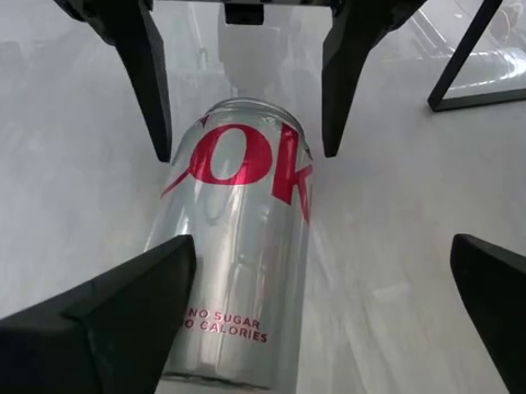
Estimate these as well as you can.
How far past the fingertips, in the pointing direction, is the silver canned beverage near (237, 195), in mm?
Roughly 17 mm ahead of the tips.
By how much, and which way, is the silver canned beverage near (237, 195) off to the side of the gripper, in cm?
2.8 cm to the left or so.
